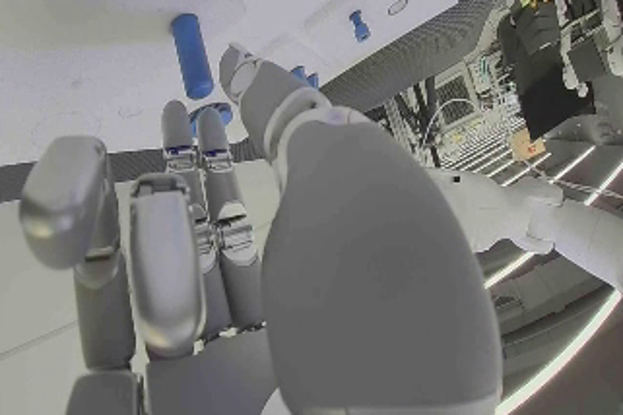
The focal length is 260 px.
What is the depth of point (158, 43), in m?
0.150
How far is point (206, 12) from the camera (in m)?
0.145
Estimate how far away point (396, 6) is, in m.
0.220
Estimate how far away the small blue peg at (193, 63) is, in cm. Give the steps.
Physical span ≈ 4.5 cm
Endpoints: (182, 13), (202, 98)
Span in the image = √((202 − 182)² + (98 − 13)²) = 87 px
Distance = focal length × physical span ÷ span in the image = 260 × 4.5 ÷ 87 = 13.4 cm
